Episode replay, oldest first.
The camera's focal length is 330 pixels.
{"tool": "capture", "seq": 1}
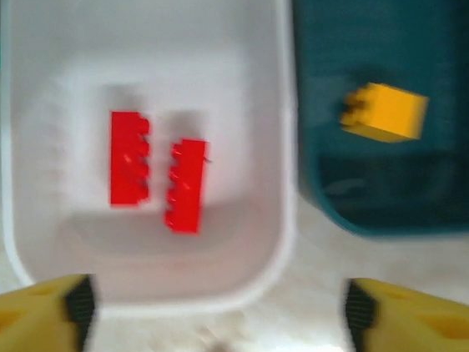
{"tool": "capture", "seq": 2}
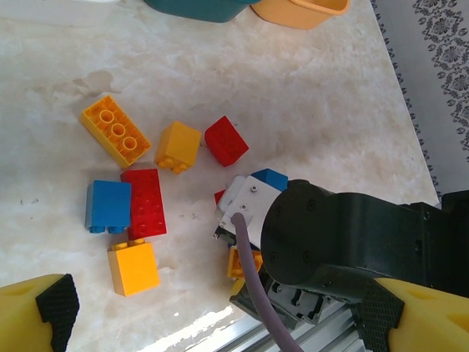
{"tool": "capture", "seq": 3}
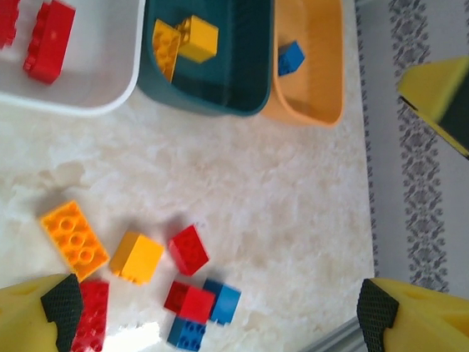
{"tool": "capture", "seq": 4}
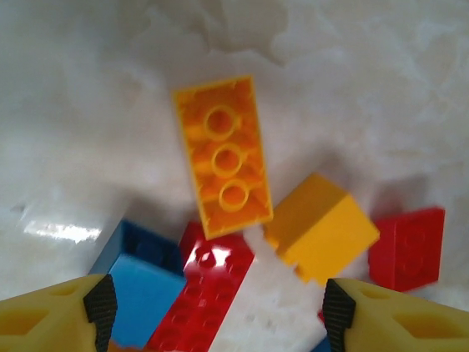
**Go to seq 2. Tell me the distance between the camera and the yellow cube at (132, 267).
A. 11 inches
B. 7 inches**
A

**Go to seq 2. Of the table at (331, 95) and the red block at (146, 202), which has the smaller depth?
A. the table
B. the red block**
B

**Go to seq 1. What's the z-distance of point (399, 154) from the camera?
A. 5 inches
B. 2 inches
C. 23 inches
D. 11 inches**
D

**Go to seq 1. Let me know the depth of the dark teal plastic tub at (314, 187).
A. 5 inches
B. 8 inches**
B

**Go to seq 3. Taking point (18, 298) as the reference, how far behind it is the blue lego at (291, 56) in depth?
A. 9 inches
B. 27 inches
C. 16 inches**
C

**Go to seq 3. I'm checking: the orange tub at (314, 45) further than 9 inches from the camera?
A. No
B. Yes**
B

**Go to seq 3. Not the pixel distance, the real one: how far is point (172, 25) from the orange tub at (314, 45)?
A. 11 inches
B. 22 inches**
A

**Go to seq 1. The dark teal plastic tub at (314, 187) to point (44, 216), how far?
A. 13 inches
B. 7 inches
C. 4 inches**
B

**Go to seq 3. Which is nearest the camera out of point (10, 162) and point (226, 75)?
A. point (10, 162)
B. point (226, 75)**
A

